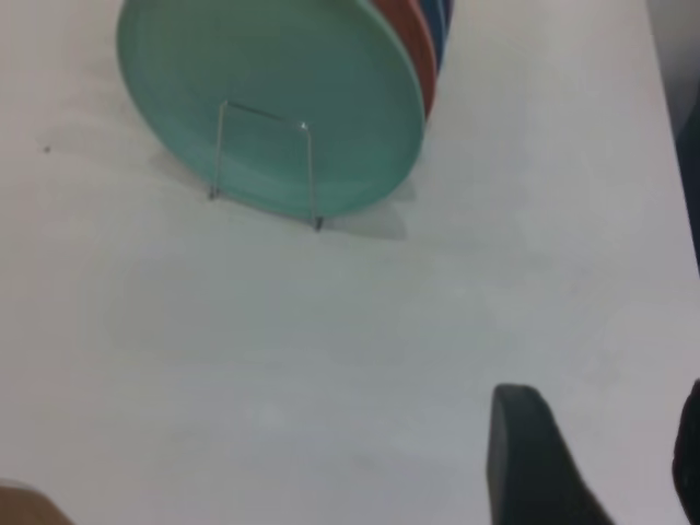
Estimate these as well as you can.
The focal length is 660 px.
Depth-wise, of the point at (611, 493) and the point at (72, 190), the nearer is the point at (611, 493).
Depth-wise, of the point at (228, 196) and the point at (643, 485), the nearer is the point at (643, 485).
The point at (66, 336) lies at roughly 439 mm from the camera.
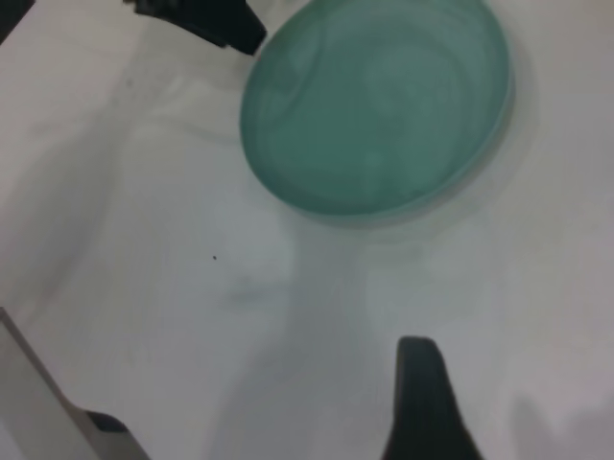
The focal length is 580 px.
Depth-wise, of the point at (250, 198) and the point at (466, 162), the nearer is the point at (466, 162).
Depth-wise, of the point at (437, 273) and the point at (86, 315), the nearer is the point at (437, 273).
The point at (378, 215) lies at roughly 390 mm from the camera.
